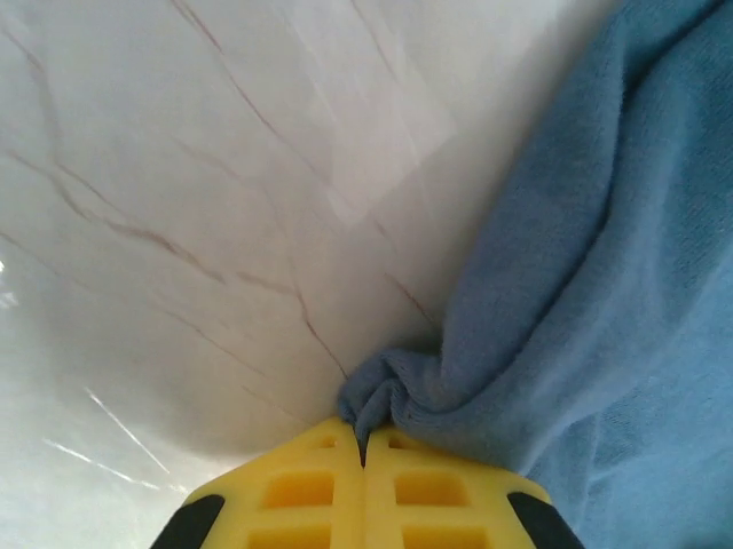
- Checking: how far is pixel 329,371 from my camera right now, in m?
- It's about 0.085 metres away.
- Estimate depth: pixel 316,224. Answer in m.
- It's 0.069 metres away.
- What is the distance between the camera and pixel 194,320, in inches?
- It's about 2.8 inches away.
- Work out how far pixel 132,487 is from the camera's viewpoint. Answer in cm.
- The camera is 8.3 centimetres from pixel 132,487.
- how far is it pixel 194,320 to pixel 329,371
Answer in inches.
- That's roughly 1.1 inches.
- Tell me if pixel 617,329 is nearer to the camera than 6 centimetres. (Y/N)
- N
